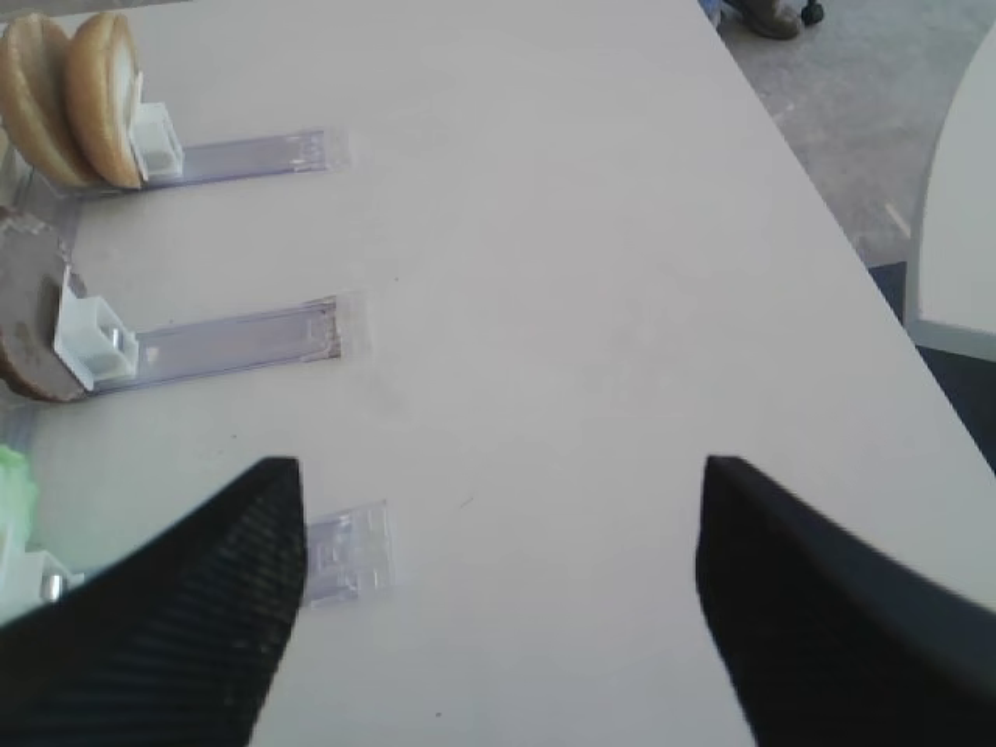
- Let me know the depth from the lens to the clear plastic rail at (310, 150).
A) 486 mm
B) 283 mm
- A)
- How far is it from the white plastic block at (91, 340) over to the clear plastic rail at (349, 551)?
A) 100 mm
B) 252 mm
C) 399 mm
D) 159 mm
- D)
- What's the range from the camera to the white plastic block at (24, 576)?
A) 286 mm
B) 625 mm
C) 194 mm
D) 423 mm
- A)
